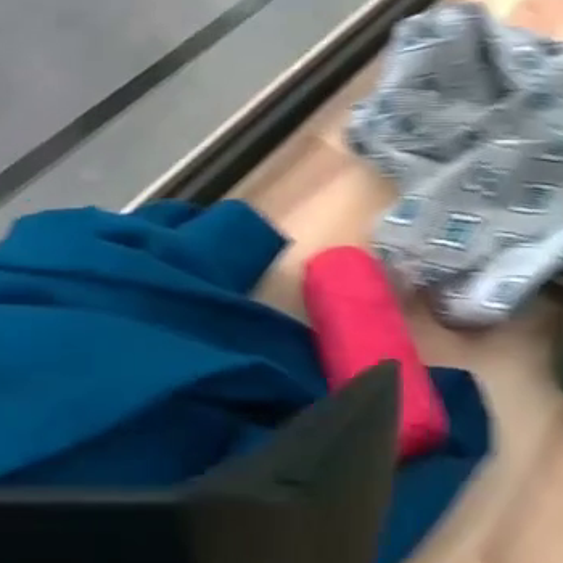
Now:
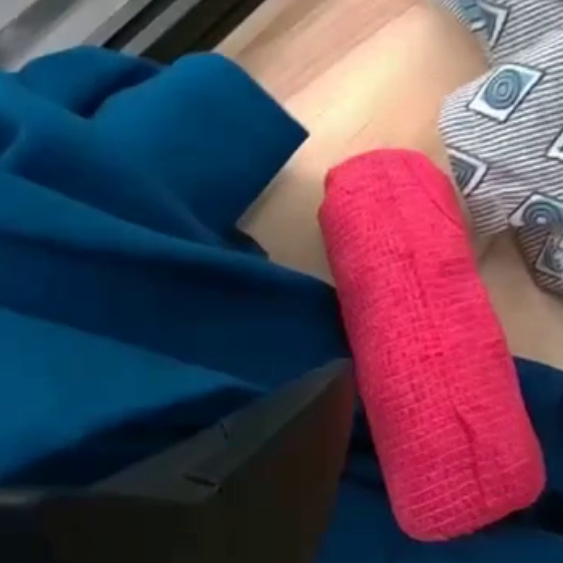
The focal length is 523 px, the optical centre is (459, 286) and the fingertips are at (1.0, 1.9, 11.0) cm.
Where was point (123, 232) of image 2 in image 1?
[196, 283]
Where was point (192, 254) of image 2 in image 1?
[234, 296]
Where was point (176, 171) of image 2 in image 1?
[214, 261]
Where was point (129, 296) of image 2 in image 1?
[199, 318]
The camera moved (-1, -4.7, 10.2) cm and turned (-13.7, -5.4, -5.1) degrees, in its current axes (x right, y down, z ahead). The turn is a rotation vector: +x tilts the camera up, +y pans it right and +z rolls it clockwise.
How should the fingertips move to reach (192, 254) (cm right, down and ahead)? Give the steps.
Match in image 1: (234, 296)
Lens distortion: small
Without the rotation = (234, 296) rotated by (13.7, 5.4, 5.1) degrees = (291, 153)
Parallax in y = 153 - 254 = -101 px
Pixels from centre = 153 - 286 = -133 px
Depth = (focal length · move down - pixels from centre · move ahead) / parallax = (523 · (-4.7) - (-133) · 10.2) / (-101) = (-2458.1 - (-1356.6)) / (-101) = -1101.5 / (-101) = 10.9 cm
Right of the camera = (x - centre x) · depth / focal length = (192 - 459) · 10.9 / 523 = -5.6 cm
Down from the camera = (y - centre y) · depth / focal length = (254 - 286) · 10.9 / 523 = -0.7 cm
From the fingertips = (right, down, depth) - fingertips = (-5.6, -0.7, 10.9) - (1.0, 1.9, 11.0) = (-6.6, -2.6, -0.1) cm
Between the fingers? no
